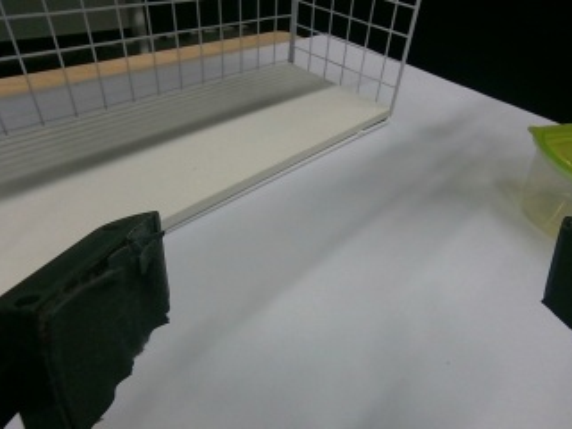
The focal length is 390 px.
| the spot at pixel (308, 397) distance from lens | 0.19 metres |
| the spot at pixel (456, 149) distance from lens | 0.38 metres |
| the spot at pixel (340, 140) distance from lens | 0.37 metres |
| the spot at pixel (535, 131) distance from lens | 0.29 metres |
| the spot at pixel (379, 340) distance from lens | 0.21 metres |
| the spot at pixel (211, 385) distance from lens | 0.19 metres |
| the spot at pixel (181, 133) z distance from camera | 0.33 metres |
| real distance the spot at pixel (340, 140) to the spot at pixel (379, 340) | 0.21 metres |
